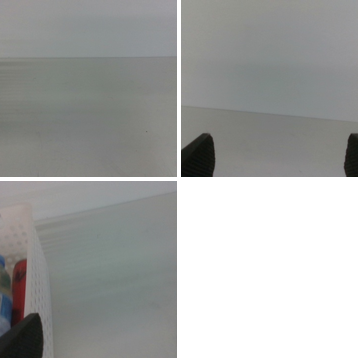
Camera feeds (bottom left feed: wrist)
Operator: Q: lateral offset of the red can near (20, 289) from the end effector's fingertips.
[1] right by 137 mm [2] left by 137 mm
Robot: [2]
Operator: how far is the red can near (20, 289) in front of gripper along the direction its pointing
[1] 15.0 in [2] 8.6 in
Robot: [2]
